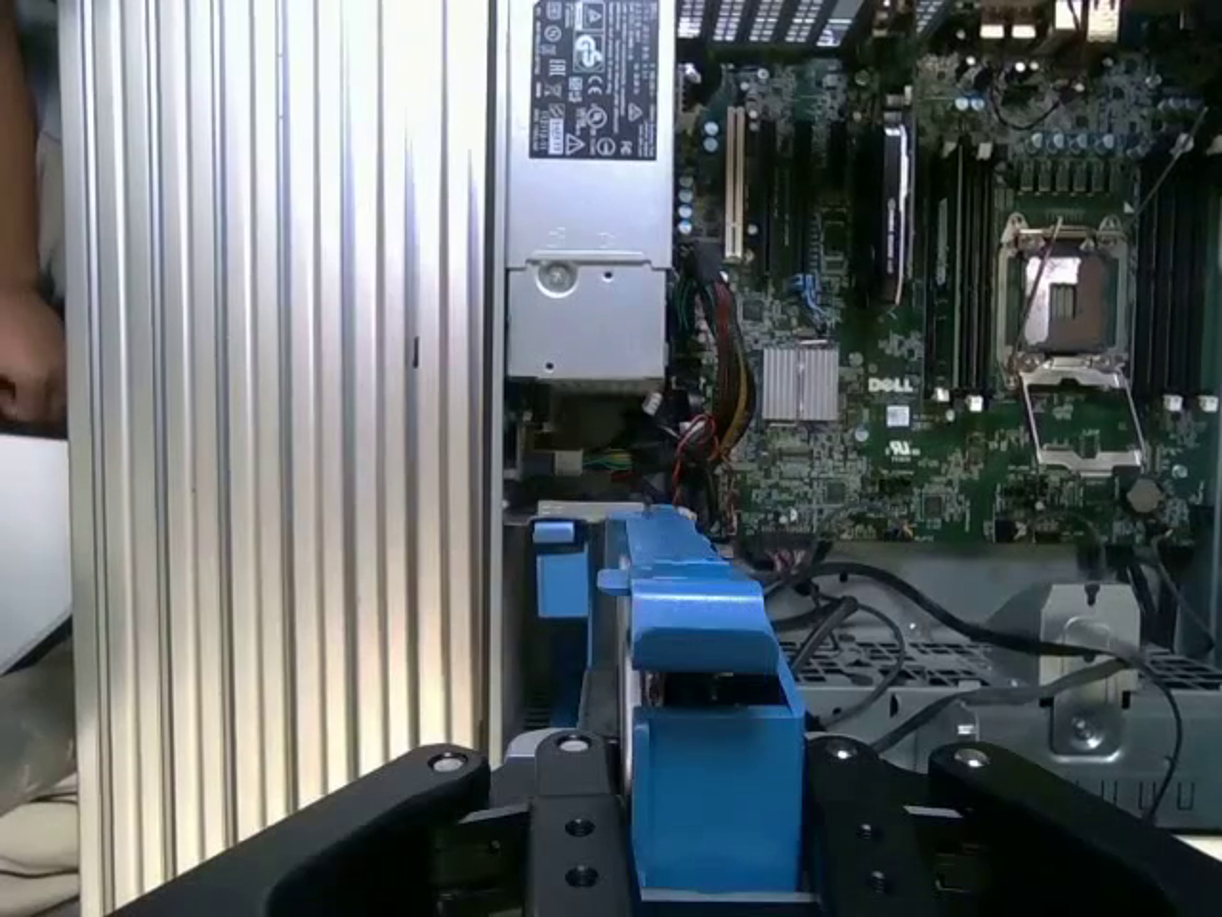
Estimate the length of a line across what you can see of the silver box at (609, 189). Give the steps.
Physical span ≈ 6.6 cm
Edges: (507, 188), (673, 191)
Apparent span = sqrt((673 - 507)^2 + (191 - 188)^2) = 166 px
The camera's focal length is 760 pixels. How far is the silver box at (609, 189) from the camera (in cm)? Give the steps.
Depth = focal length * physical span / apparent span = 760 * 6.6 / 166 = 30.2 cm
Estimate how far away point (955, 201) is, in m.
0.427
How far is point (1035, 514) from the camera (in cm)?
44.3
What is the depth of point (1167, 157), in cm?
43.1
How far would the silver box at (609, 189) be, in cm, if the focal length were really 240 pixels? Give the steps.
Depth = focal length * physical span / apparent span = 240 * 6.6 / 166 = 9.5 cm
